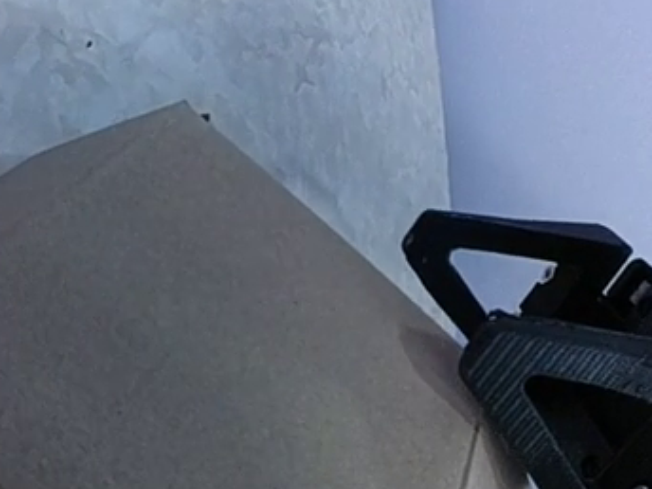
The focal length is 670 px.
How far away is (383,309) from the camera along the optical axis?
15.9 centimetres

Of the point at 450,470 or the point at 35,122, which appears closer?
the point at 450,470

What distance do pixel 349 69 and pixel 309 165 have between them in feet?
0.321

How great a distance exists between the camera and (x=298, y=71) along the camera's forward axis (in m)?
0.352

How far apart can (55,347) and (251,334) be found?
4.0 cm

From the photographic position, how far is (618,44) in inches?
25.32

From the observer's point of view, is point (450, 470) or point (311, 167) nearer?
point (450, 470)

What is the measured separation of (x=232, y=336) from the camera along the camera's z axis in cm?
12.2

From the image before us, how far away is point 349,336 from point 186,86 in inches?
6.05

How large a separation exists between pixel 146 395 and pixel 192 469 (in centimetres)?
1.4

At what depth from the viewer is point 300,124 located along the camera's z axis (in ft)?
1.151

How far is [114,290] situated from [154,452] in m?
0.030

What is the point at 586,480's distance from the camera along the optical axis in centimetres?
16.0

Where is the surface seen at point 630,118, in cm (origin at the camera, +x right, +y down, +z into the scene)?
(31.5, -13.3, 63.9)

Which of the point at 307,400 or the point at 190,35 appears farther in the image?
the point at 190,35

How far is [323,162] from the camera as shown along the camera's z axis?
37.4 cm

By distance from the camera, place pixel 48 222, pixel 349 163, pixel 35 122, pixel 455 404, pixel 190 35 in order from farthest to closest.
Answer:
1. pixel 349 163
2. pixel 190 35
3. pixel 35 122
4. pixel 455 404
5. pixel 48 222

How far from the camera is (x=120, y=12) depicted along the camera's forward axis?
0.732ft

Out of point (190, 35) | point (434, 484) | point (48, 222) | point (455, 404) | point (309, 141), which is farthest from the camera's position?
point (309, 141)

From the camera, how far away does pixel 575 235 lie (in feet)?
0.636

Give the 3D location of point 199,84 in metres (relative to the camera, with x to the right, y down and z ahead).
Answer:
(-0.051, -0.066, 0.268)

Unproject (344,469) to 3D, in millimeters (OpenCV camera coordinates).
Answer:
(4, 42, 120)

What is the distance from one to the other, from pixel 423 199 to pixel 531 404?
0.405m
